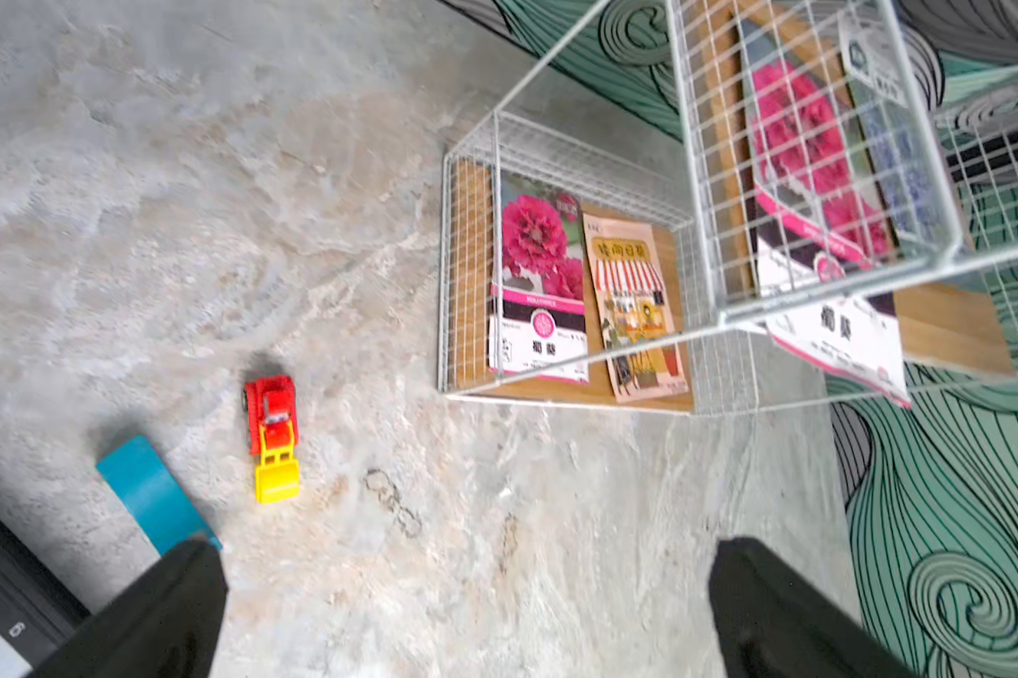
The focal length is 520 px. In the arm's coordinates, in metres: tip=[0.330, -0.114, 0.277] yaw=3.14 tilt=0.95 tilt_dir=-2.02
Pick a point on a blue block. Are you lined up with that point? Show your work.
Blue block: at (146, 489)
Spot straight below the gripper: (239, 504)
Offset right in the image ≈ -0.051 m
Offset up in the image ≈ 0.009 m
Image right, in the arm's axes = (cos(yaw), sin(yaw)) = (cos(3.14), sin(3.14)) = (-1.000, 0.002)
Image up, in the arm's axes = (-sin(yaw), cos(yaw)) = (-0.002, -1.000)
Move = offset right × image right + offset up × image up = -0.051 × (-1.000, 0.002) + 0.009 × (-0.002, -1.000) = (0.051, -0.009) m
New position = tip + move = (0.330, -0.114) + (0.051, -0.009) = (0.381, -0.123) m
Distance to move = √(0.051² + (-0.009)²) = 0.052 m
Lined up (within 0.02 m)? 0.052 ≥ 0.02, so no
